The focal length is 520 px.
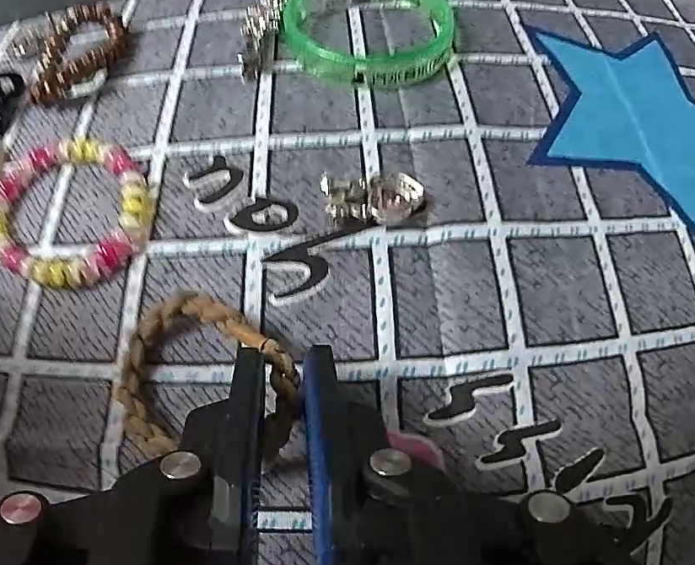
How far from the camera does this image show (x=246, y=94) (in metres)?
0.195

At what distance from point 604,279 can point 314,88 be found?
13.1 cm

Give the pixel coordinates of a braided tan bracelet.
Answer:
[158,376]

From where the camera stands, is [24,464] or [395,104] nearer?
[24,464]

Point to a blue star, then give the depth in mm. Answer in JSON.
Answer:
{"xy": [643, 131], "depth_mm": 187}

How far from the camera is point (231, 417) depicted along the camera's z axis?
9.1cm

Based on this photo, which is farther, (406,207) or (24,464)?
(406,207)

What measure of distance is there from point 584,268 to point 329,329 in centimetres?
8.6

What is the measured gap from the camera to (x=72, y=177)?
0.178 metres

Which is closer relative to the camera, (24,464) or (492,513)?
(492,513)

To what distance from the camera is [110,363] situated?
0.477ft

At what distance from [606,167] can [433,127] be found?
70 millimetres

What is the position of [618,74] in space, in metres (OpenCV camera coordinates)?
(0.129, -0.091, 0.203)

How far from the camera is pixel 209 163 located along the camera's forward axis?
7.07 inches

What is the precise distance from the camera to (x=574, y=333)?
15.0 cm

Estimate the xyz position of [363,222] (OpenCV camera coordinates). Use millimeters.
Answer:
(5, -19, 168)

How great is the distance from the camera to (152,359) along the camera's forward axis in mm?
147

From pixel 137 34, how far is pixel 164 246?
127 millimetres

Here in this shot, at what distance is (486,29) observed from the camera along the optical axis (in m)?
0.214
